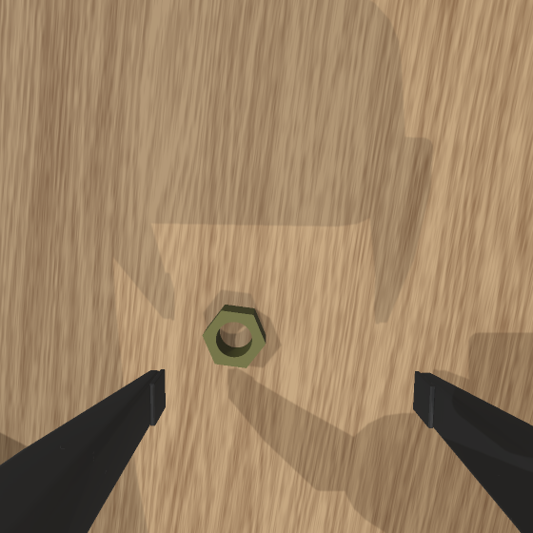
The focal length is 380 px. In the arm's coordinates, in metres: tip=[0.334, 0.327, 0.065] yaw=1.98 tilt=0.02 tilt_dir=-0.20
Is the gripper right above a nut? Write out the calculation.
Nut: at (230, 352)
Going straight down, the gripper lands at: (285, 351)
Offset right in the picture ≈ -0.026 m
Offset up in the picture ≈ 0.003 m
Picture right, in the arm's axes = (cos(yaw), sin(yaw)) = (cos(1.98), sin(1.98)) = (-0.398, 0.917)
Picture up, in the arm's axes = (-sin(yaw), cos(yaw)) = (-0.917, -0.398)
Move = offset right · picture right + offset up · picture up = -0.026 · (-0.398, 0.917) + 0.003 · (-0.917, -0.398) = (0.008, -0.025) m
Goal = tip + move = (0.334, 0.327) + (0.008, -0.025) = (0.342, 0.302) m
Length of the move = √(0.008² + (-0.025)²) = 0.026 m
Lined up (within 0.02 m)? 0.026 ≥ 0.02, so no
